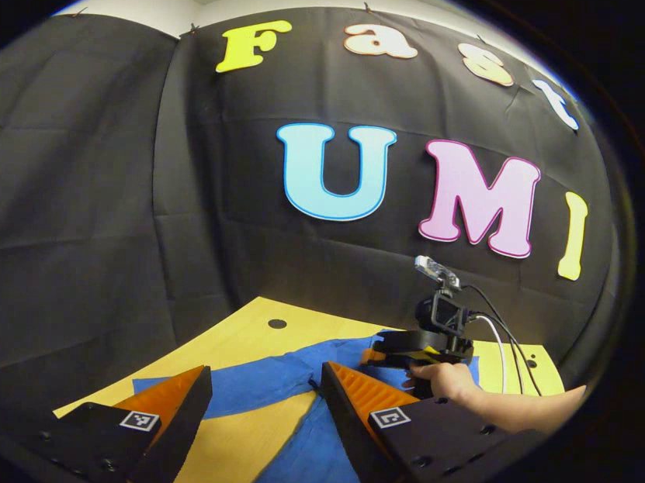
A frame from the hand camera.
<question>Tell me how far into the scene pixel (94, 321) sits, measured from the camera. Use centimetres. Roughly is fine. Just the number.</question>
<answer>47</answer>
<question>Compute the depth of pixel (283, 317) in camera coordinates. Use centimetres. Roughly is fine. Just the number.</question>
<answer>70</answer>
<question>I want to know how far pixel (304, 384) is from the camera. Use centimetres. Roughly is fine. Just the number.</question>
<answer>41</answer>
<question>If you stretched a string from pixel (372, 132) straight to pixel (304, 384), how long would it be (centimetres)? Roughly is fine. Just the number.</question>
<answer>70</answer>
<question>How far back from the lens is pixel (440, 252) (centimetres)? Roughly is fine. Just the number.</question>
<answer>66</answer>
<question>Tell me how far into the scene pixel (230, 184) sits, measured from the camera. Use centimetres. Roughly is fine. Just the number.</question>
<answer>74</answer>
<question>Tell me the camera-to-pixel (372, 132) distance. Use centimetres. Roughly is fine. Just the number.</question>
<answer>61</answer>
